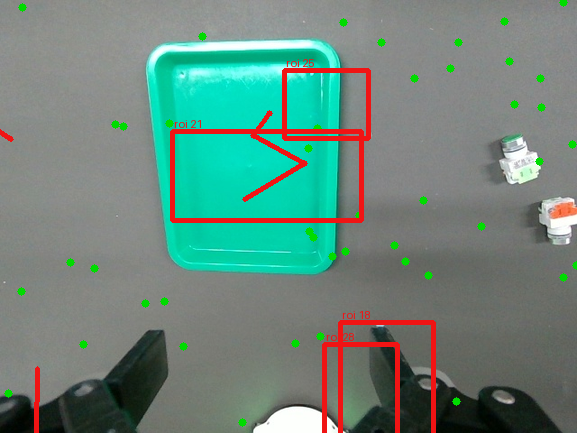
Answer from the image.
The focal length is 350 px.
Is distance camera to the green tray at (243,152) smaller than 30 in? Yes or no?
yes

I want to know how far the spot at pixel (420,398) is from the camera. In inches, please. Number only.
3.9

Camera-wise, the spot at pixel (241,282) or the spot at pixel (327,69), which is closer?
spot at pixel (327,69)

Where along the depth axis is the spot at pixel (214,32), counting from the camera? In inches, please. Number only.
18.8

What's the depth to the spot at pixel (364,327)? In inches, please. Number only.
23.4

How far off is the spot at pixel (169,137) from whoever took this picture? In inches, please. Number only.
20.2

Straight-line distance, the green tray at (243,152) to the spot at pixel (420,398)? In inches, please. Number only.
18.3

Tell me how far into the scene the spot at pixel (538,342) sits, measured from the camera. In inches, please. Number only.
22.5

